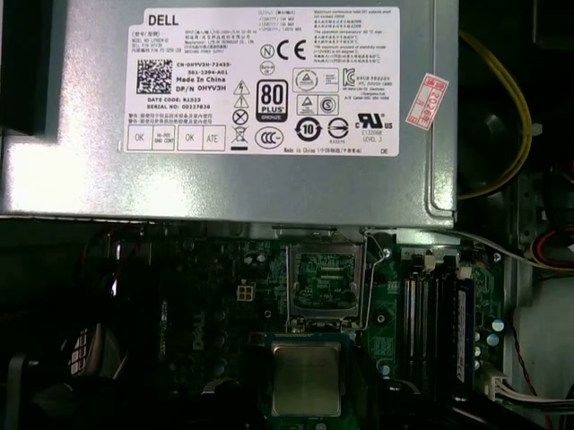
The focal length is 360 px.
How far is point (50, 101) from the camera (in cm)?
10.2
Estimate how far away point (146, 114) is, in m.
0.101
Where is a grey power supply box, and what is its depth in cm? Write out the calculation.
Location: (224, 107)
Edges: (46, 108), (456, 114)
Size in pixels = sqrt((456 - 46)^2 + (114 - 108)^2) = 410 px
Actual size ≈ 11.7 cm
Distance = focal length * actual size / size in pixels = 360 * 11.7 / 410 = 10.3 cm
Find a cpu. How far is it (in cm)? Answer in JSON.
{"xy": [307, 379], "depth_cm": 14.8}
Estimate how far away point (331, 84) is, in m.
0.099
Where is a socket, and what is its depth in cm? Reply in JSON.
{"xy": [325, 279], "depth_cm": 23.8}
